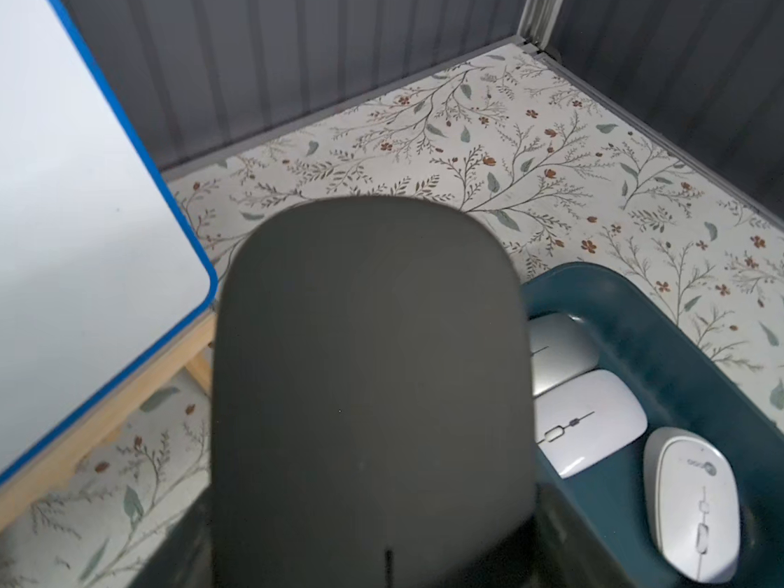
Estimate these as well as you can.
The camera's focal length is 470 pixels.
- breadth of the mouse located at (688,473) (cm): 6.5
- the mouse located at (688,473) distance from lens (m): 0.340
